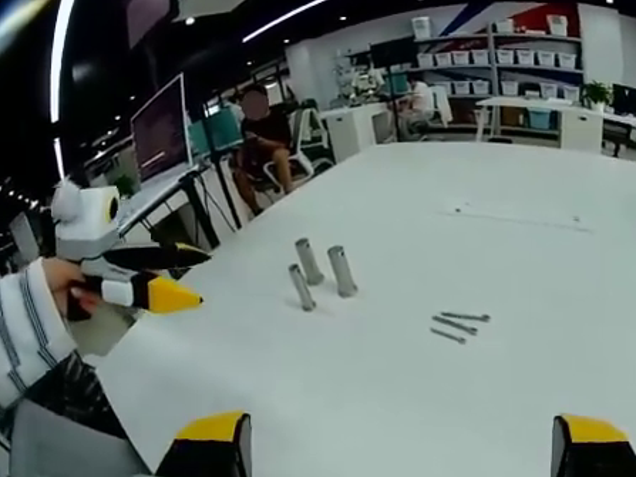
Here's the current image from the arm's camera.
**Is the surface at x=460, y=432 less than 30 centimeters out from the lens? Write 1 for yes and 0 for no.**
1

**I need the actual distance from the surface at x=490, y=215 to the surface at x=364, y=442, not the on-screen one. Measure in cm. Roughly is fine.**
about 42 centimeters

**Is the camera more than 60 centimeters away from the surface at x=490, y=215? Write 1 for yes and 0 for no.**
0

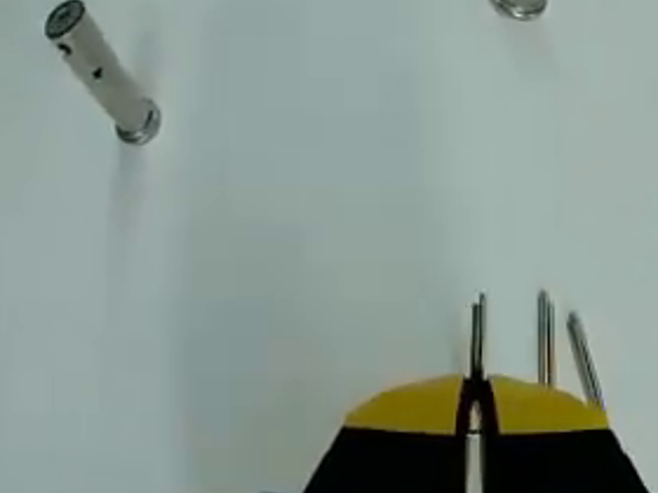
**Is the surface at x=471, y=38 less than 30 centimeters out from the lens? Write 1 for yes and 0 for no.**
1

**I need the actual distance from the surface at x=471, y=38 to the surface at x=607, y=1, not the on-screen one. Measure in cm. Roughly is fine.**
about 7 centimeters

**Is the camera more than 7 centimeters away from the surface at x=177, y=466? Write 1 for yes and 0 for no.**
1

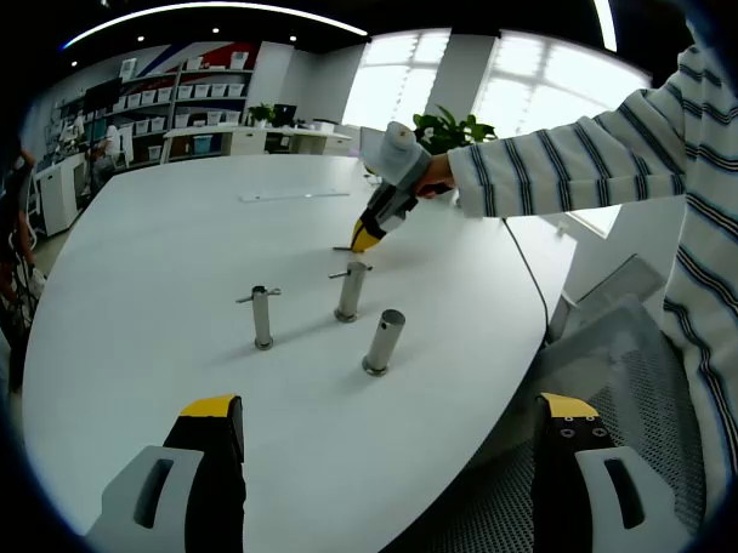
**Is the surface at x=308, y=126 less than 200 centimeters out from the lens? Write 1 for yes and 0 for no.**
0

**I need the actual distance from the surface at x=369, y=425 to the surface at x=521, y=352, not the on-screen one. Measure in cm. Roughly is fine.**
about 24 centimeters

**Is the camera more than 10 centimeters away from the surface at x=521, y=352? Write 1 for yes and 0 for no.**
1

